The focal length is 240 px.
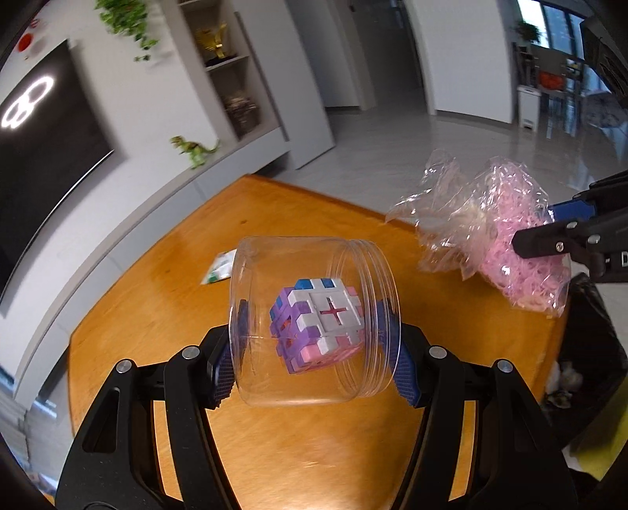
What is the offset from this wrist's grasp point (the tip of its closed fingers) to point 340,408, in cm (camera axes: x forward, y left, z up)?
(6.4, -2.5, -11.4)

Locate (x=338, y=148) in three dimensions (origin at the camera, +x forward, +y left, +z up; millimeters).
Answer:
(1691, -176, 768)

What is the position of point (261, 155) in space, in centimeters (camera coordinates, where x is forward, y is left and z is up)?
(136.4, 31.7, 58.3)

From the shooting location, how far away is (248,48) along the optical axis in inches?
38.74

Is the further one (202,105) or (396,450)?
(202,105)

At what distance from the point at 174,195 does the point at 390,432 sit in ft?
4.338

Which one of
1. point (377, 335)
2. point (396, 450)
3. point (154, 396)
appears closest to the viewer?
point (154, 396)

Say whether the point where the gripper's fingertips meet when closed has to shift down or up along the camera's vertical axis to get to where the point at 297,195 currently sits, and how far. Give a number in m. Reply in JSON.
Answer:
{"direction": "up", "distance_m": 0.144}

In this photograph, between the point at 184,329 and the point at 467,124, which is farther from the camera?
the point at 467,124

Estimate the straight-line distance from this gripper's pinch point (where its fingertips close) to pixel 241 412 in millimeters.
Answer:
185

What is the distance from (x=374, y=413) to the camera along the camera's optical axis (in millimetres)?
182

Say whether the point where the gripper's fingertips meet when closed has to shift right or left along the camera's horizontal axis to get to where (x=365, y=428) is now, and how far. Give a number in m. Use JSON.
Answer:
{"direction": "right", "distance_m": 0.047}

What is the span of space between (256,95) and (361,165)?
809mm

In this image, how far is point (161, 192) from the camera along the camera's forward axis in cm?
117.1

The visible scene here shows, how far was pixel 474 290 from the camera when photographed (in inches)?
9.03

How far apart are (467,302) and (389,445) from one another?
6.66 inches

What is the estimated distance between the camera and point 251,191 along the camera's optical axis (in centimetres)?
53.7

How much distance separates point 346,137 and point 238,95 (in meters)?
0.958

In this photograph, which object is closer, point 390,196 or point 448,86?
point 390,196

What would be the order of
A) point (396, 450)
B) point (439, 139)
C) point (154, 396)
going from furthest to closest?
point (439, 139) > point (396, 450) > point (154, 396)

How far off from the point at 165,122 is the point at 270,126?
672 millimetres

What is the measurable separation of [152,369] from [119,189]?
1.542 m

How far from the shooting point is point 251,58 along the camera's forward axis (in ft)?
3.410

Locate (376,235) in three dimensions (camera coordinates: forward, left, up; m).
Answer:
(0.331, -0.087, 0.023)

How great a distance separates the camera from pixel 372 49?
80.51 inches

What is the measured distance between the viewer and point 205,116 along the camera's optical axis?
1.255m

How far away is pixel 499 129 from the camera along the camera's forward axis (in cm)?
137.4
